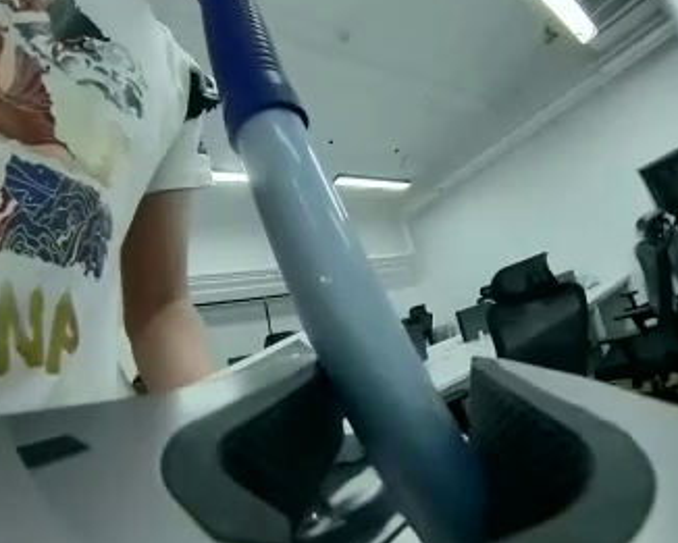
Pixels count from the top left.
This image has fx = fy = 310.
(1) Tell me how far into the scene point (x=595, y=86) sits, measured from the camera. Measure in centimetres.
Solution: 256.3
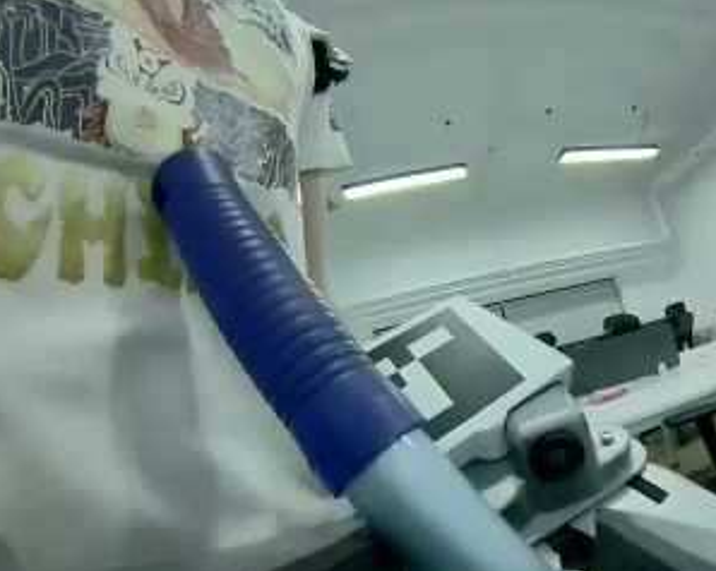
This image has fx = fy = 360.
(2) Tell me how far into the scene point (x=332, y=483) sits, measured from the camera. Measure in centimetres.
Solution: 10.1
